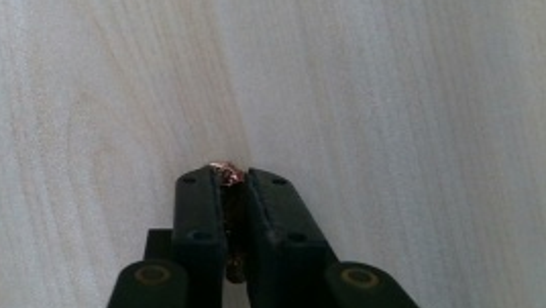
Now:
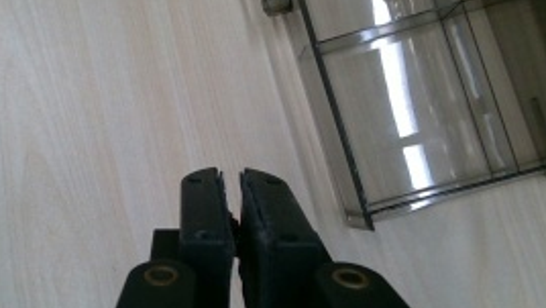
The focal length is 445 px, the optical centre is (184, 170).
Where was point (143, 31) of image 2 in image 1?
out of view
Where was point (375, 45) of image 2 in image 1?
out of view
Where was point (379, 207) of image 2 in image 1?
out of view
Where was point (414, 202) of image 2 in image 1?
out of view
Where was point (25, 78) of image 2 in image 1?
out of view
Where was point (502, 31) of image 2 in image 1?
out of view
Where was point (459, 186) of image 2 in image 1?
out of view
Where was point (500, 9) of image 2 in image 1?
out of view
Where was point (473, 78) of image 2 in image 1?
out of view
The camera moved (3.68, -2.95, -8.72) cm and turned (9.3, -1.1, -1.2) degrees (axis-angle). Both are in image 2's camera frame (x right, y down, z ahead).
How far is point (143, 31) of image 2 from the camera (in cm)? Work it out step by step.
In image 1: out of view, so can't triangulate
Depth ≈ 20.7 cm
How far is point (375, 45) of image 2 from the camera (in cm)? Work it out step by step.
In image 1: out of view, so can't triangulate
Depth ≈ 20.1 cm
